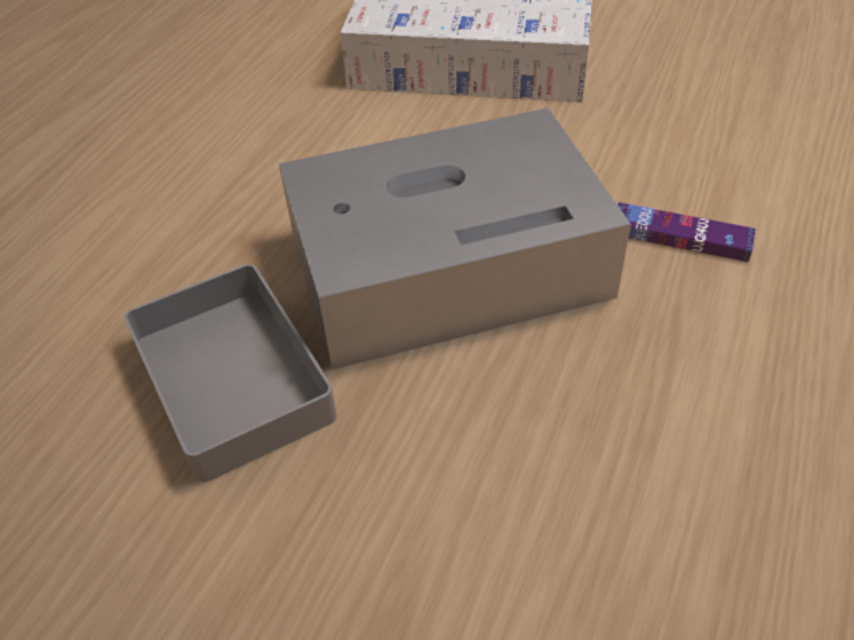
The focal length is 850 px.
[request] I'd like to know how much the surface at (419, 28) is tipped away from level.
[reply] Roughly 1 deg
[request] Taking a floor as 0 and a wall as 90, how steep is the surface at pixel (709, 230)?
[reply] Roughly 0 deg
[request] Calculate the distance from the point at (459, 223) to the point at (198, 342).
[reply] Roughly 19.8 centimetres
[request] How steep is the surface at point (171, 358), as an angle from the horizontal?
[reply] Roughly 0 deg
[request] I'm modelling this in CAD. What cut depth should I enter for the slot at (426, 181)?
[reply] Roughly 1.2 centimetres
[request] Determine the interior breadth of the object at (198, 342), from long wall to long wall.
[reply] Roughly 9.1 centimetres
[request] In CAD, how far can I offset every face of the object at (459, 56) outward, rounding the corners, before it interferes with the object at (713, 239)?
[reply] Roughly 15.4 centimetres
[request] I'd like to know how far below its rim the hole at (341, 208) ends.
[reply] Roughly 0.8 centimetres
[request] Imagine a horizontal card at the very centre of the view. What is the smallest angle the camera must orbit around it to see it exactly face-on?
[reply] Roughly 43 deg
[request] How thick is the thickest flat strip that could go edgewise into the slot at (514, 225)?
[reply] Roughly 1.4 centimetres
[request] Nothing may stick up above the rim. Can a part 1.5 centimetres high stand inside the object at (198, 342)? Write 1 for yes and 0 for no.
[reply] 1
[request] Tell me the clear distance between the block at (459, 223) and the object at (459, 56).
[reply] Roughly 11.6 centimetres
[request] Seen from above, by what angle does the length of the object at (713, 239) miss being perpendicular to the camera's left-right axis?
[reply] Roughly 68 deg
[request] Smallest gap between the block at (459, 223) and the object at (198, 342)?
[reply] Roughly 1.3 centimetres
